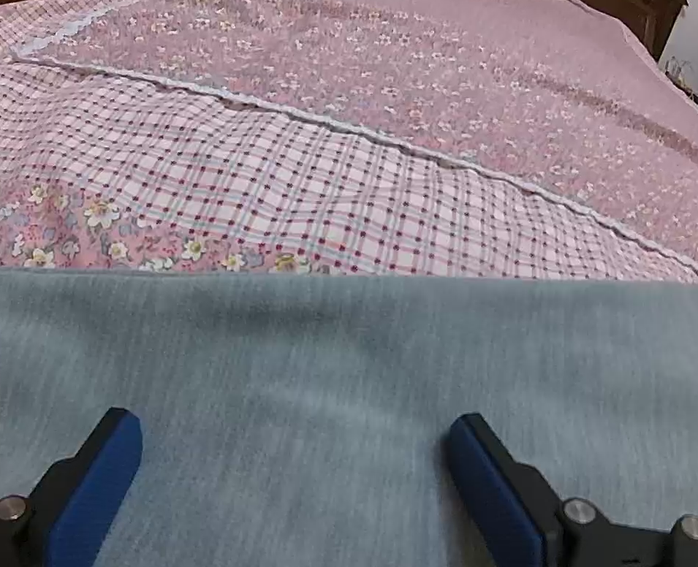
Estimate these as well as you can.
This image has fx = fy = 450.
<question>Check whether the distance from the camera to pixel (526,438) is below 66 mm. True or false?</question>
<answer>False.</answer>
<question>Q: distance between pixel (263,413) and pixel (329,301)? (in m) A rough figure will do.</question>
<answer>0.04 m.</answer>
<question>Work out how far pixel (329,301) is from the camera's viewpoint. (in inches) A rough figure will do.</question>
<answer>5 in.</answer>
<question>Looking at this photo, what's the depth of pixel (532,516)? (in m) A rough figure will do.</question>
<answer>0.07 m.</answer>
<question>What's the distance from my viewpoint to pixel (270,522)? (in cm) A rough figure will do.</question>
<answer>10 cm.</answer>
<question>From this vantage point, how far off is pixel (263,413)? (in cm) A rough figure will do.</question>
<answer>11 cm.</answer>
